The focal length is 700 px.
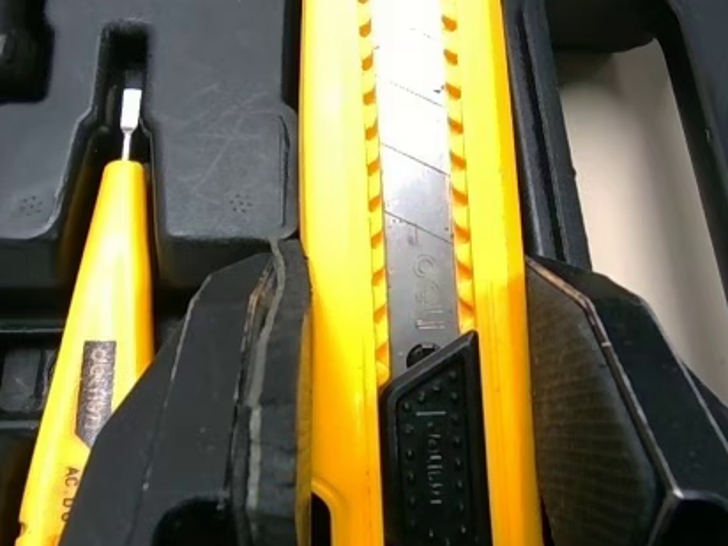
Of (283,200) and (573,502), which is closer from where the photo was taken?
(573,502)

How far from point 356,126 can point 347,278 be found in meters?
0.02

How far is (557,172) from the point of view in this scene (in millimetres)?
113

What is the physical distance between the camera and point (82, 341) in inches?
3.87

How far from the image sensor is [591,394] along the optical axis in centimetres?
7.0

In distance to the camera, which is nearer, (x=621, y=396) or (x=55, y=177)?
(x=621, y=396)

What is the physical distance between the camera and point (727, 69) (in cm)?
13.0

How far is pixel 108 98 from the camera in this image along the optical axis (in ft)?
0.38

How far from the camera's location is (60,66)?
11.4 cm

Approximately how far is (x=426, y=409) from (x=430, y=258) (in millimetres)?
20

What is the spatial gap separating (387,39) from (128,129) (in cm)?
4.6

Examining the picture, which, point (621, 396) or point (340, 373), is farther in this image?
point (340, 373)

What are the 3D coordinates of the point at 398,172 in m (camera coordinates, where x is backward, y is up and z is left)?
(-0.098, 0.014, -0.005)

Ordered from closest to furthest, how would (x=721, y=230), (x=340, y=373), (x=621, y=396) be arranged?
(x=621, y=396) < (x=340, y=373) < (x=721, y=230)

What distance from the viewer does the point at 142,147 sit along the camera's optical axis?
0.12 m

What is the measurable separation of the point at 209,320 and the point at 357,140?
0.120 ft

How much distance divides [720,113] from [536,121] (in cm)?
3.7

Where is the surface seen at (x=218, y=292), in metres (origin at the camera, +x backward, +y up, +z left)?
(-0.080, -0.002, 0.017)

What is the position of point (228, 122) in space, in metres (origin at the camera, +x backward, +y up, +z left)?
(-0.113, 0.024, 0.022)

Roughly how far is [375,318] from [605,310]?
31mm

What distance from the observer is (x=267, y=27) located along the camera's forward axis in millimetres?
120

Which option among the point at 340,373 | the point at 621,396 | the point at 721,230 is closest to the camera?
the point at 621,396

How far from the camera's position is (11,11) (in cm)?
11.3
